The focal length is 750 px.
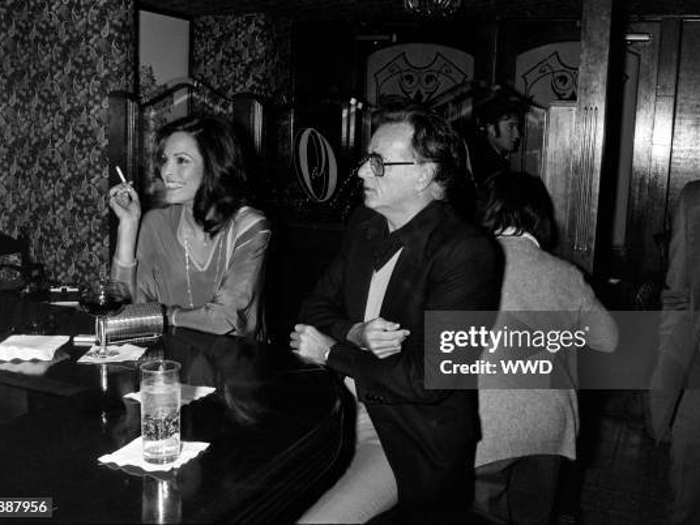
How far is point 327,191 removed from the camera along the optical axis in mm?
4938

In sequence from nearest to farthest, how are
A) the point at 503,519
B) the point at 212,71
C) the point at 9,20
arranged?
the point at 503,519, the point at 9,20, the point at 212,71

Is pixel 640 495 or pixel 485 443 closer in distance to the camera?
pixel 485 443

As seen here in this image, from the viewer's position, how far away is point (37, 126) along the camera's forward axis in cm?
535

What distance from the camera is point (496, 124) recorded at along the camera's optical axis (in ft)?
14.8

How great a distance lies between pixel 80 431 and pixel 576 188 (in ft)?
9.28

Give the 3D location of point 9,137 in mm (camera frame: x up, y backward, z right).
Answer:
(849, -5118, -2316)

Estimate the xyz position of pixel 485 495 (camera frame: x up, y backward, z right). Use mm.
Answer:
(-697, -2241, 404)

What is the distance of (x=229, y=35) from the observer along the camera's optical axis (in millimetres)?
6629

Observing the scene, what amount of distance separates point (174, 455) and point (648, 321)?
13.2 ft

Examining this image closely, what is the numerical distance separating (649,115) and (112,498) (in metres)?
5.78

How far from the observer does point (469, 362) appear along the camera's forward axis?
1964mm

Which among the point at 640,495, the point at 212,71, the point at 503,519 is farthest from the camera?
the point at 212,71

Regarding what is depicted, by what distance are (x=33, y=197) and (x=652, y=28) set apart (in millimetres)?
4940

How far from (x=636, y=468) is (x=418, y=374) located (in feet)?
7.59

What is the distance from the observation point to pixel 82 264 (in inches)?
213

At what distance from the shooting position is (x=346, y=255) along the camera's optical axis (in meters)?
2.27

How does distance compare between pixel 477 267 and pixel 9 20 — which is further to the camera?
pixel 9 20

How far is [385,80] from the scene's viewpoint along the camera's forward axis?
270 inches

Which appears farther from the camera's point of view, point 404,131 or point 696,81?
point 696,81

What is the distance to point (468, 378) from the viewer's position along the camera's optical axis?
1975 mm

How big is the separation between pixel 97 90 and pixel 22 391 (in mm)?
3886

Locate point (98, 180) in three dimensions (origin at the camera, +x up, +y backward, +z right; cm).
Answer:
(57, -528, -177)
